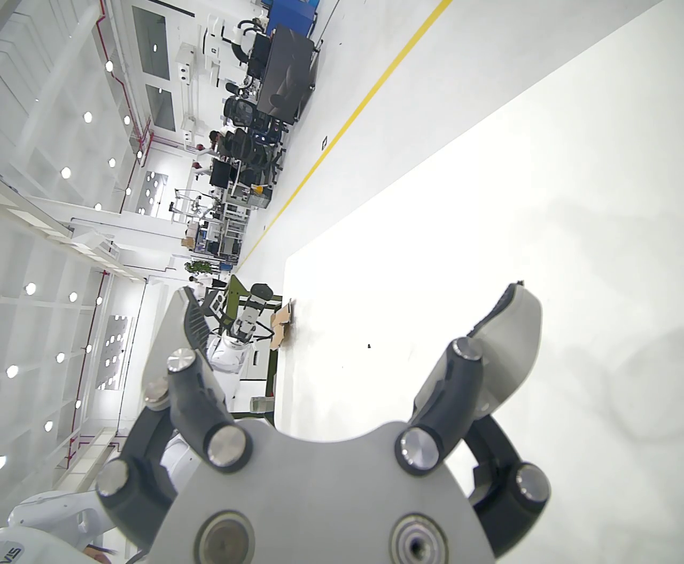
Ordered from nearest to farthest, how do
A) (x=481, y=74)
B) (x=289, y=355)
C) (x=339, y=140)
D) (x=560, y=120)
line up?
(x=560, y=120) → (x=289, y=355) → (x=481, y=74) → (x=339, y=140)

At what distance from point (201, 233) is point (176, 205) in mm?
1240

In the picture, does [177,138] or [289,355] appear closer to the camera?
[289,355]

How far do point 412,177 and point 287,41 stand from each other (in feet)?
11.911

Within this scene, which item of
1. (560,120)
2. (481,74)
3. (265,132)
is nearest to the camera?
(560,120)

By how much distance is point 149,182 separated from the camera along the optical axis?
602.0 cm

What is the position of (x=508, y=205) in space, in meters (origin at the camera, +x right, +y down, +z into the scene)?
(0.189, -0.067, 0.265)

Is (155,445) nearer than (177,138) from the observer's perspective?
Yes

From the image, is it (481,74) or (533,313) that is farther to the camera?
(481,74)

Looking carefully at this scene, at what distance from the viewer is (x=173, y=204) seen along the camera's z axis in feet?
18.517

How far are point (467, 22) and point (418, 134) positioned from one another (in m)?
0.567

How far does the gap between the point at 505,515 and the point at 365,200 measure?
1822mm

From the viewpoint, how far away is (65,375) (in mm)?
4925

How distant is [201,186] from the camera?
571.2 centimetres

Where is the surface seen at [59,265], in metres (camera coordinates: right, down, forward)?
(-5.389, -0.029, 4.606)

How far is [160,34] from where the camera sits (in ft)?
15.461

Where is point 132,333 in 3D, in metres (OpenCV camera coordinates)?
(-4.854, 1.590, 5.882)

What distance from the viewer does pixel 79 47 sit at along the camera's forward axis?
3633 millimetres

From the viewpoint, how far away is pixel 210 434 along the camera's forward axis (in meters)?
0.060

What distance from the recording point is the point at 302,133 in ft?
11.584

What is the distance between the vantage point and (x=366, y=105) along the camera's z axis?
78.68 inches

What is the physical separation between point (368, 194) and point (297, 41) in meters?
2.596

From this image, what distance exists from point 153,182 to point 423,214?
24.689 feet
